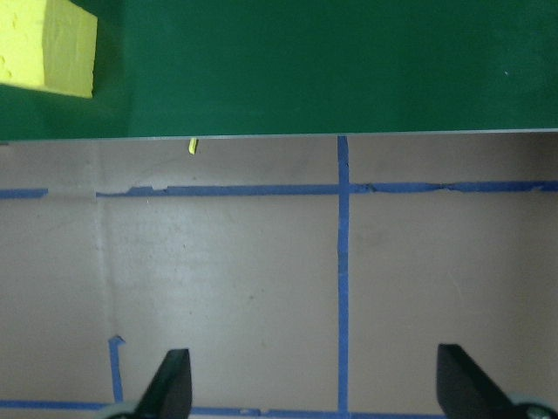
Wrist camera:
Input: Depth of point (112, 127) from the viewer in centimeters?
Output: Its depth is about 32.7 cm.
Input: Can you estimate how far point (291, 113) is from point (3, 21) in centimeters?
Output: Straight line: 20.4 cm.
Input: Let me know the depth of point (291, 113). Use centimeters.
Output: Looks like 31.5 cm.
